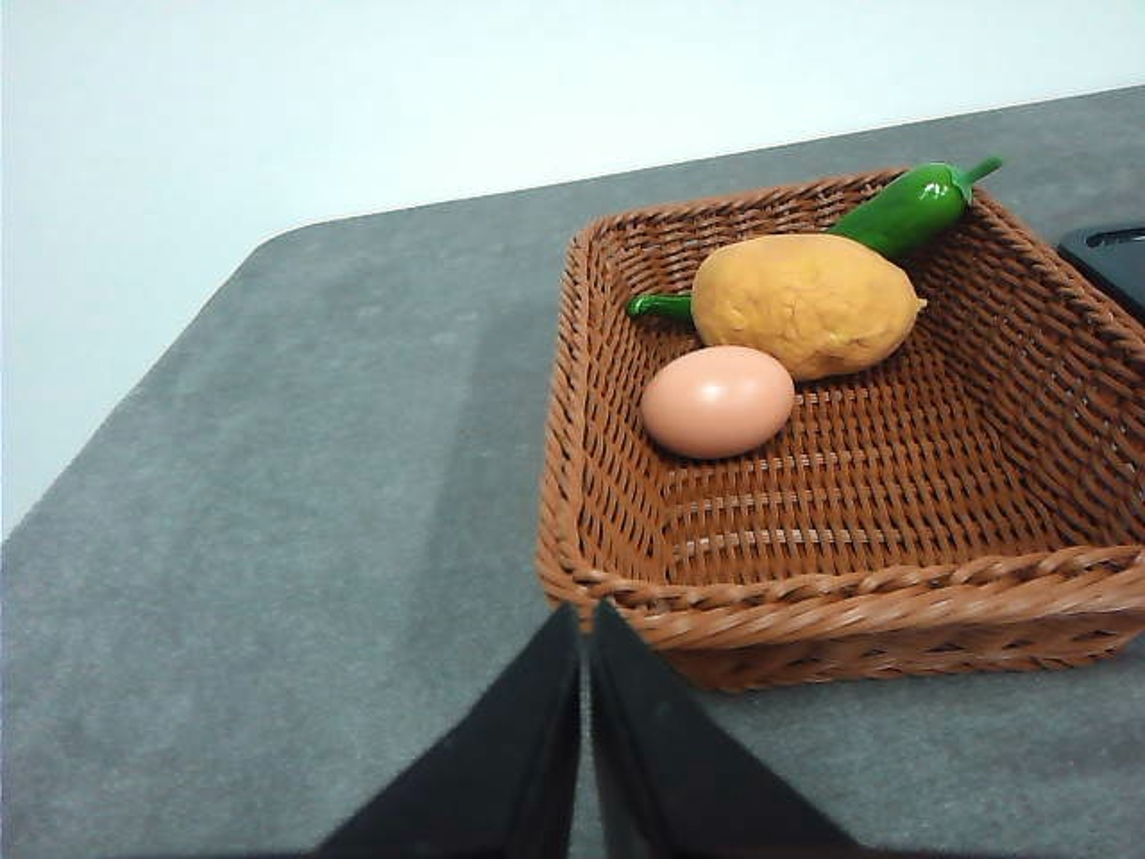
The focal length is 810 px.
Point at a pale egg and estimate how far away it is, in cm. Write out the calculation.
Position in the image: (716, 399)
Edges: (641, 411), (795, 394)
Apparent span = √((795 − 641)² + (411 − 394)²) = 155 px
Actual span ≈ 6.0 cm
Depth = focal length × actual span / apparent span = 810 × 6.0 / 155 = 31.4 cm
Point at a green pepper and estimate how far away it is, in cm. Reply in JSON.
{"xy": [913, 204], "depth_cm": 36.4}
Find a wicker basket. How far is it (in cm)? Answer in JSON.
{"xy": [805, 600], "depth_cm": 19.3}
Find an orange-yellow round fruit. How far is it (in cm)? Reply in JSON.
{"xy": [805, 305], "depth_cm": 32.4}
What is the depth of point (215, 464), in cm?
40.5
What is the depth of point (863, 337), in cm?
32.4
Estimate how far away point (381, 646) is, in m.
0.28
